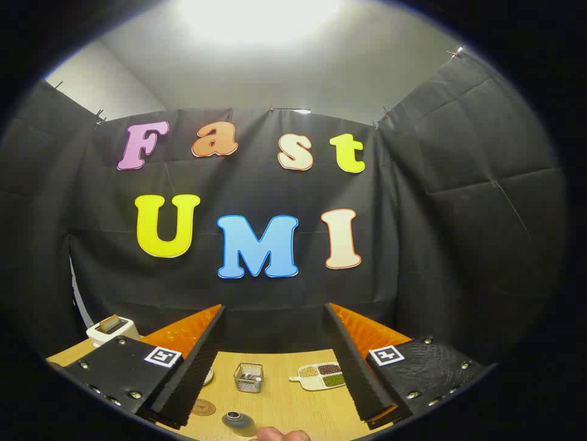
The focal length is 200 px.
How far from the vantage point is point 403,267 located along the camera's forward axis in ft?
2.596

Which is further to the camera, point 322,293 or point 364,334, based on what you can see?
point 322,293

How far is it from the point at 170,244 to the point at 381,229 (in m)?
0.908

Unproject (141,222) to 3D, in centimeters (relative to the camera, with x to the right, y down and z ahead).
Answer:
(-63.2, 0.3, 66.5)

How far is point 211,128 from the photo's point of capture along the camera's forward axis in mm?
819

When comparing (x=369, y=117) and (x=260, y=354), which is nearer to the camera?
(x=260, y=354)

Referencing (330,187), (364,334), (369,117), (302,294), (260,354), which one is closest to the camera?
(364,334)

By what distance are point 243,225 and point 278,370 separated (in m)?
0.625

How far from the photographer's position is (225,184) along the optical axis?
777 mm

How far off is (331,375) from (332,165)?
953 millimetres

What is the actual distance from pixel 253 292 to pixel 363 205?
633mm

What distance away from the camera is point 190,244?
700 millimetres

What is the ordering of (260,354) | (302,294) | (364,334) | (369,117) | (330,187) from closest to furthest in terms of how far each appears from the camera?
1. (364,334)
2. (260,354)
3. (302,294)
4. (330,187)
5. (369,117)

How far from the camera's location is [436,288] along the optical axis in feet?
1.920

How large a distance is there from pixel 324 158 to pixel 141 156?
0.894 m

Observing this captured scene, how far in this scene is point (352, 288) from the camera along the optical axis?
31.13 inches

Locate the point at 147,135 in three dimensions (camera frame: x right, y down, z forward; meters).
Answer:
(-0.748, -0.531, 0.753)

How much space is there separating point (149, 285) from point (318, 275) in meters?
0.707

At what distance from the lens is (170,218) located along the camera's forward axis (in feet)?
2.296

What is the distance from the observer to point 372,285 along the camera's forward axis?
0.811 metres

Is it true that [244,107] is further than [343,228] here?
Yes

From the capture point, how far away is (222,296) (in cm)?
68.7

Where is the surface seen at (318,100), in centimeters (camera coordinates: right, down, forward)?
(25.4, -125.0, 151.3)
